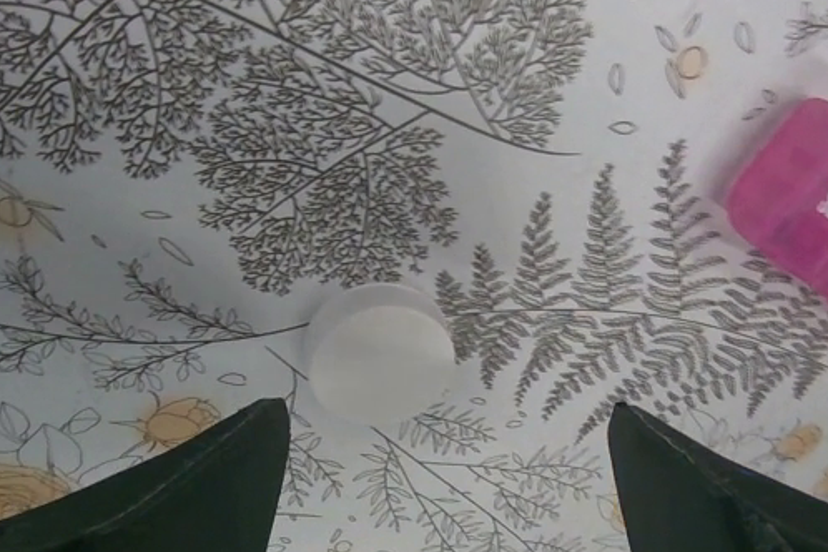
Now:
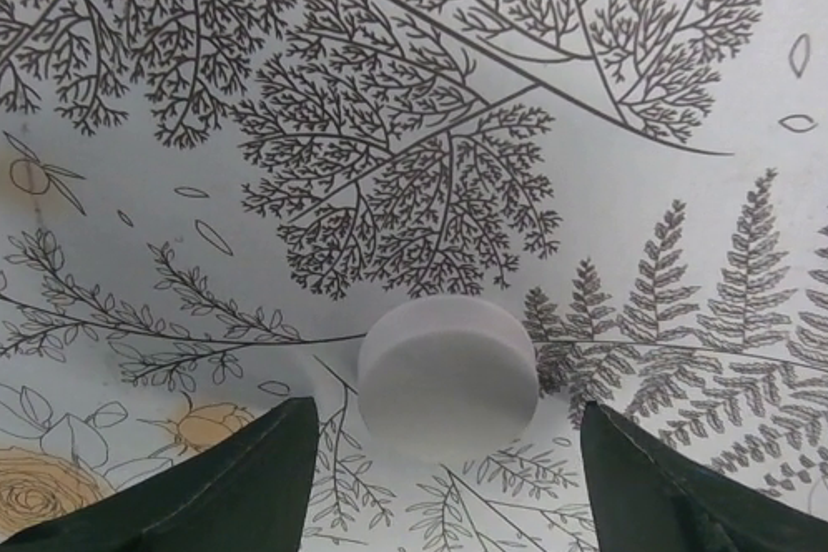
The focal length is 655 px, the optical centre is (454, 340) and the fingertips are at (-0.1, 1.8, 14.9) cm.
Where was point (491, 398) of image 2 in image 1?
[417, 369]
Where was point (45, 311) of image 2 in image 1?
[25, 330]
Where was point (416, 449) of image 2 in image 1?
[358, 422]
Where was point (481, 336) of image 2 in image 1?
[404, 316]
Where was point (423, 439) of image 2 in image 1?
[364, 413]
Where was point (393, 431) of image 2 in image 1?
[338, 408]
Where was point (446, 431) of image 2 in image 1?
[383, 403]
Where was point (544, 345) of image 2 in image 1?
[455, 318]
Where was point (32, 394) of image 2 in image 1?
[10, 409]
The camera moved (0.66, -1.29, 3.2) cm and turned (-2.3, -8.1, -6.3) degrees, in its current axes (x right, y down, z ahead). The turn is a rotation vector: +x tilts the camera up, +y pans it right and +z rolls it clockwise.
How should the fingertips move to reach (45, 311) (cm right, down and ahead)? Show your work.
Match in image 1: (25, 330)
Lens distortion: small
With the camera's turn undone = (25, 330) rotated by (2.3, 8.1, 6.3) degrees = (150, 267)
Disparity in x = 150 - 45 = 105 px
Pixels from centre = 150 - 454 = -304 px
Depth = (focal length · move right - pixels from centre · move ahead) / disparity = (655 · 0.66 - (-304) · 3.2) / 105 = (432.3 - (-972.8)) / 105 = 1405.1 / 105 = 13.4 cm
Right of the camera = (x - centre x) · depth / focal length = (45 - 454) · 13.4 / 655 = -8.4 cm
Down from the camera = (y - centre y) · depth / focal length = (311 - 340) · 13.4 / 655 = -0.6 cm
Offset = (right, down, depth) - fingertips = (-8.4, -0.6, 13.4) - (-0.1, 1.8, 14.9) = (-8.3, -2.4, -1.5) cm
If I closed now, would that point be between the fingertips? no
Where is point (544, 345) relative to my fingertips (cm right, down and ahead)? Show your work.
Match in image 1: (455, 318)
Lens distortion: small
With the camera's turn undone = (455, 318) rotated by (2.3, 8.1, 6.3) degrees = (552, 297)
Disparity in y = 297 - 345 = -48 px
Pixels from centre = 297 - 340 = -43 px
Depth = (focal length · move down - pixels from centre · move ahead) / disparity = (655 · (-1.29) - (-43) · 3.2) / (-48) = (-844.95 - (-137.6)) / (-48) = -707.35 / (-48) = 14.7 cm
Right of the camera = (x - centre x) · depth / focal length = (544 - 454) · 14.7 / 655 = 2.0 cm
Down from the camera = (y - centre y) · depth / focal length = (345 - 340) · 14.7 / 655 = 0.1 cm
Offset = (right, down, depth) - fingertips = (2.0, 0.1, 14.7) - (-0.1, 1.8, 14.9) = (2.1, -1.7, -0.2) cm
If I closed now, would that point be between the fingertips? maybe
